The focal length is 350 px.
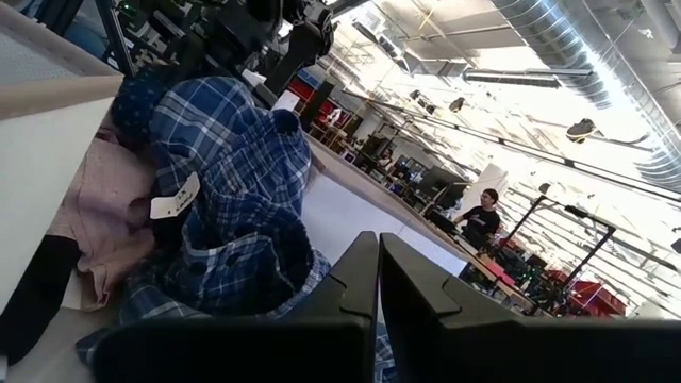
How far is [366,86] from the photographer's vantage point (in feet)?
14.978

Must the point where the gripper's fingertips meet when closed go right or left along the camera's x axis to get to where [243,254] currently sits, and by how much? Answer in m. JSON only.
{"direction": "left", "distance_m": 0.075}

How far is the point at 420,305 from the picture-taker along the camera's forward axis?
6.5 centimetres

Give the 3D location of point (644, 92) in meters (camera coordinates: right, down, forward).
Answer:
(2.295, -0.743, 2.550)

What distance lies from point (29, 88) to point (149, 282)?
0.187 metres

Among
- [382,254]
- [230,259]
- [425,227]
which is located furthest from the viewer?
[425,227]

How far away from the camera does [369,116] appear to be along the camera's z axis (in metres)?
4.581

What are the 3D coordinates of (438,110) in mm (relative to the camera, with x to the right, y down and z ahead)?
(1335, -1093, 4636)

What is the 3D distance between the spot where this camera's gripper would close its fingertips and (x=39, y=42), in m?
0.143

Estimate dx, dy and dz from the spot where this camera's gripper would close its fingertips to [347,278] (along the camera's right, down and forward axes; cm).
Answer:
(-0.9, 0.0, -3.7)

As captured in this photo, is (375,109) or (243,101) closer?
(243,101)

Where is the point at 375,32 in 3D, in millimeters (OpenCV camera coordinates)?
(451, -2085, 4482)

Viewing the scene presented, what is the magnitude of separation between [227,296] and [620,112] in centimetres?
347.0

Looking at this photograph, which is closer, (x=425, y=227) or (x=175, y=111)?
(x=175, y=111)

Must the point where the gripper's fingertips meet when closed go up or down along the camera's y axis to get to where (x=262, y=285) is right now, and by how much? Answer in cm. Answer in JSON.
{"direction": "down", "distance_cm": 4.8}

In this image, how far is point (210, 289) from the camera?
8.62 inches

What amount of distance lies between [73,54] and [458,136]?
4857 mm

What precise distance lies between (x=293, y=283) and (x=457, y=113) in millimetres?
4821

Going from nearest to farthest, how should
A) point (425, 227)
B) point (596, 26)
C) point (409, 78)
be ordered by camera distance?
1. point (425, 227)
2. point (596, 26)
3. point (409, 78)

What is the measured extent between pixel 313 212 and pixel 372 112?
4352mm

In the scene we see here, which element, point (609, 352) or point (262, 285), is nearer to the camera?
point (609, 352)

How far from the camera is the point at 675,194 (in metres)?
2.939

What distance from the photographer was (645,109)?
2.585 meters

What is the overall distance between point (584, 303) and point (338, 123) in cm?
329.9

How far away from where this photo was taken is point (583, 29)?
7.915ft

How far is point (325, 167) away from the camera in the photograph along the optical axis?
0.385 m

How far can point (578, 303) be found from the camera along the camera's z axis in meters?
3.148
